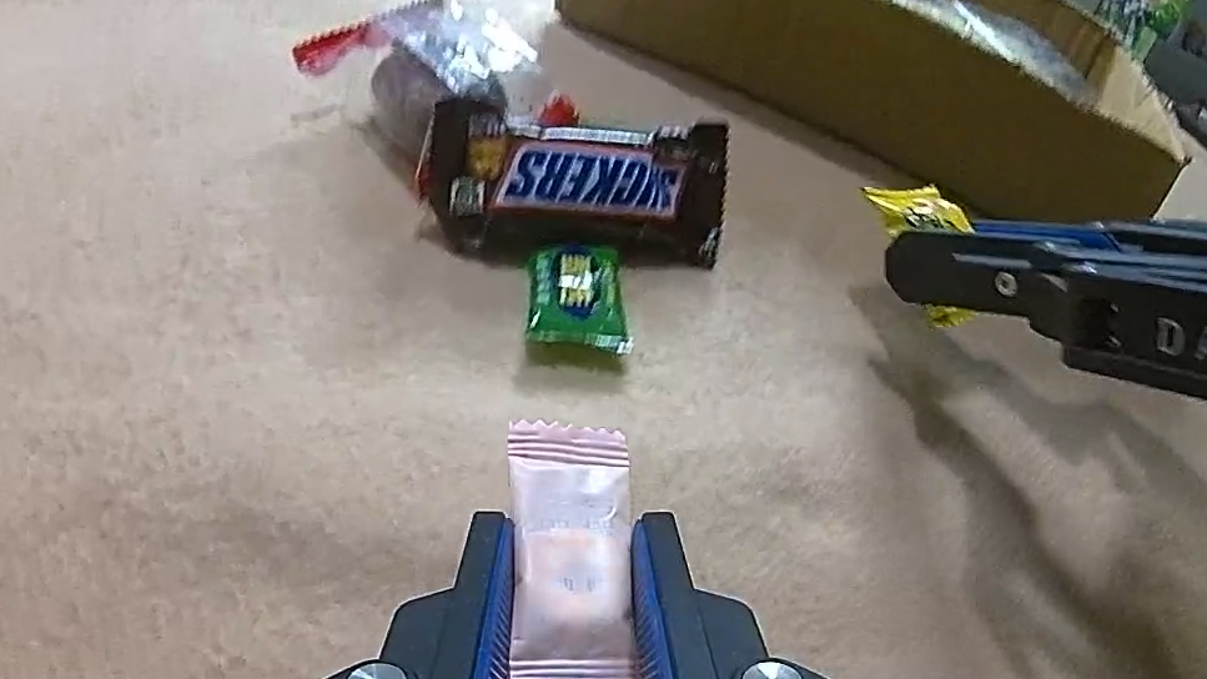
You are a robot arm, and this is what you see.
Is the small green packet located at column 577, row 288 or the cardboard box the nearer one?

The small green packet.

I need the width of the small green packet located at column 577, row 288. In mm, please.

23 millimetres.

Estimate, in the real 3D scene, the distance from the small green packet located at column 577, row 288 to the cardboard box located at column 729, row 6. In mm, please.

136 millimetres.

